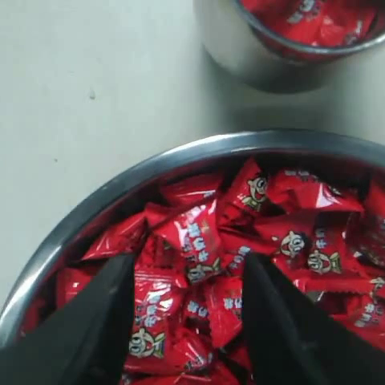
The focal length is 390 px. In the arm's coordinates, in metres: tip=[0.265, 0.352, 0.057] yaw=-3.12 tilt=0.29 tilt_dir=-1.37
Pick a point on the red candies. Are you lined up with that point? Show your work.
Red candies: at (289, 241)
Going straight down, the gripper lands at: (191, 256)
Offset right in the picture: about 0.040 m
Offset up in the picture: about 0.002 m
Picture right, in the arm's axes = (cos(yaw), sin(yaw)) = (cos(-3.12), sin(-3.12)) = (-1.000, -0.022)
Picture up, in the arm's axes = (-sin(yaw), cos(yaw)) = (0.022, -1.000)
Move = offset right * picture right + offset up * picture up = 0.040 * (-1.000, -0.022) + 0.002 * (0.022, -1.000) = (-0.040, -0.003) m
New position = tip + move = (0.265, 0.352) + (-0.040, -0.003) = (0.225, 0.349) m
Length of the move = sqrt((-0.040)^2 + (-0.003)^2) = 0.040 m
Lined up (within 0.02 m)? 0.040 >= 0.02, so no
